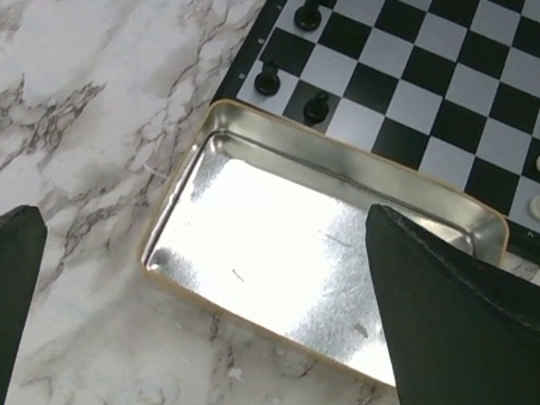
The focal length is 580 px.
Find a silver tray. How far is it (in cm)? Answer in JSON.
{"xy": [255, 239], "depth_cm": 36.7}
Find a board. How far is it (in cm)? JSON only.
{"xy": [435, 55], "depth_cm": 41.1}
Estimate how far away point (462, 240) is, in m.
0.369
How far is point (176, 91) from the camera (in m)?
0.409
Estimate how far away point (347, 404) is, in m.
0.336
